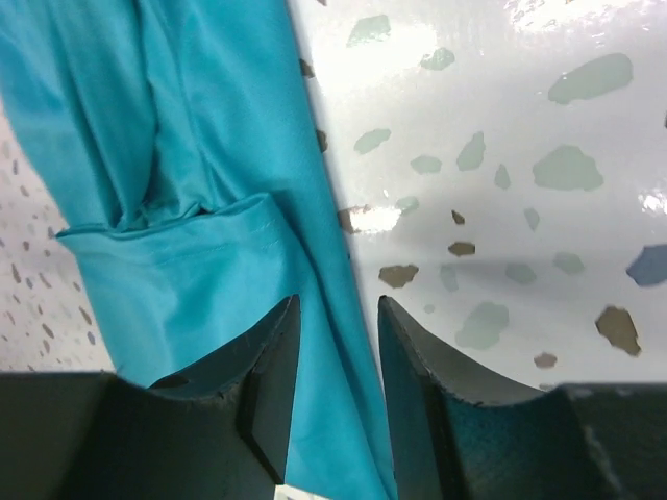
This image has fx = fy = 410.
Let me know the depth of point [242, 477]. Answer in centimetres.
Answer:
7.0 cm
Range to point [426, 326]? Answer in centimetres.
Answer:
17.9 cm
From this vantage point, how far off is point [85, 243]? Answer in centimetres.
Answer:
27.7 cm
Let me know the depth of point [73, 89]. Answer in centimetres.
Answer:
19.8 cm
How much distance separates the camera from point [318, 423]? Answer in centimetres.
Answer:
20.6 cm
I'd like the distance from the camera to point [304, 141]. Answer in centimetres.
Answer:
16.9 cm
